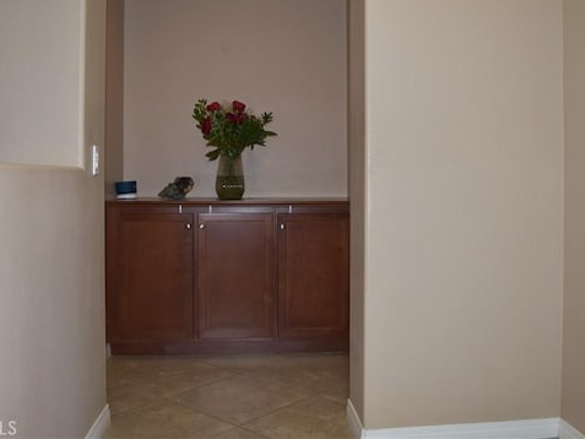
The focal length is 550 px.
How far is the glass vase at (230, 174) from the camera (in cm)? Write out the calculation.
Opposite edges: (229, 156), (229, 200)
Real size ≈ 28.0 cm
Size in the image = 200 − 156 = 44 px
Depth = focal length × real size ÷ size in the image = 550 × 28.0 ÷ 44 = 350.0 cm
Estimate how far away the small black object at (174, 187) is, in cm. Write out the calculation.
Opposite edges: (166, 199), (190, 176)
Real size ≈ 21.3 cm
Size in the image = √((190 − 166)² + (199 − 176)²) = 33 px
Depth = focal length × real size ÷ size in the image = 550 × 21.3 ÷ 33 = 355.0 cm
